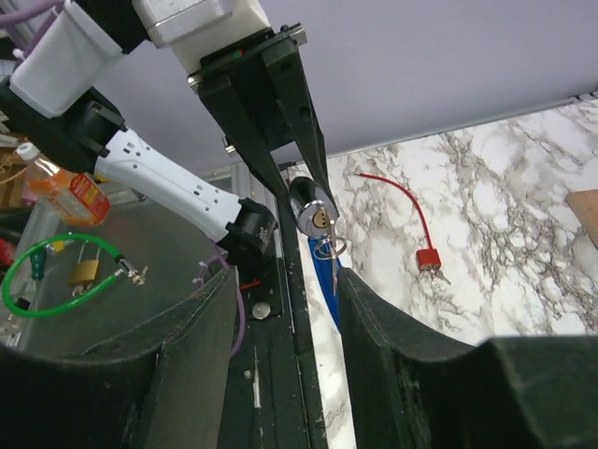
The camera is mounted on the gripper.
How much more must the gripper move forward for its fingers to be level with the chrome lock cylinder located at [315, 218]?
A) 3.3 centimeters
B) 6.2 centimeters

B) 6.2 centimeters

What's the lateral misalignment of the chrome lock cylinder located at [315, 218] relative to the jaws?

1.5 centimeters right

